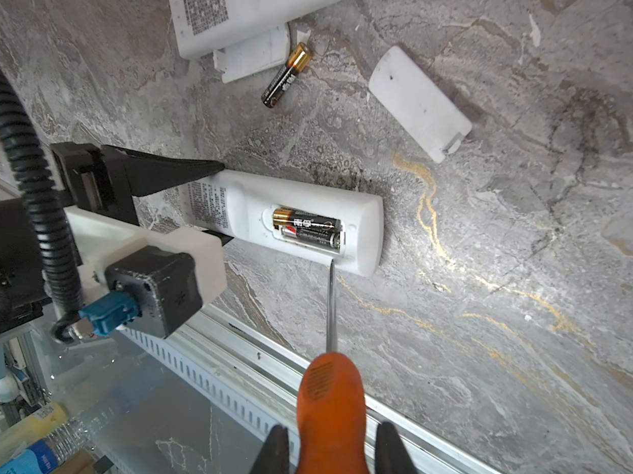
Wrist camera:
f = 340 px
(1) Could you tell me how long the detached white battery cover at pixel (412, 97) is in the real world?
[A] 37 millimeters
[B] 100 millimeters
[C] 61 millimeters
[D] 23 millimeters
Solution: C
